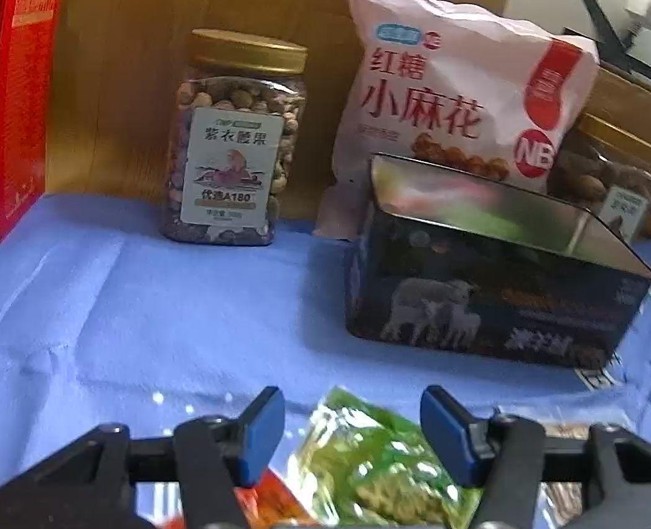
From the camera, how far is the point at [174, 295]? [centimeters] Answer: ~27.4 centimeters
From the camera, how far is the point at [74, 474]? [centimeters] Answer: ~7.5 centimeters
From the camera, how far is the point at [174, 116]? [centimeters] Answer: ~30.7 centimeters
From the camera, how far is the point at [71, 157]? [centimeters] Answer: ~37.7 centimeters
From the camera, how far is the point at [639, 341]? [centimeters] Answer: ~33.9 centimeters
